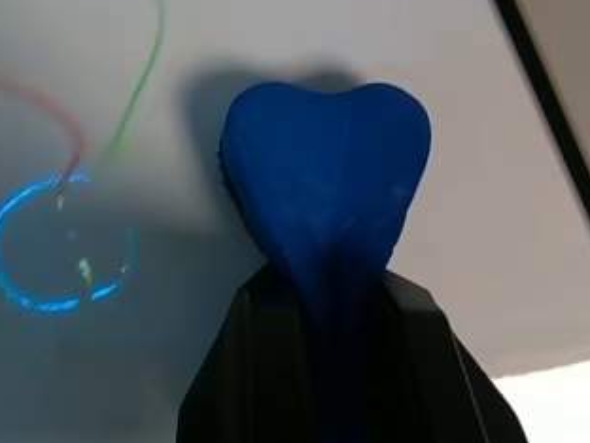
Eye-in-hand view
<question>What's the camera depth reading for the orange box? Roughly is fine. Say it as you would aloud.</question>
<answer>Not found.</answer>
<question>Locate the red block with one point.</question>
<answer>No red block in this image.</answer>
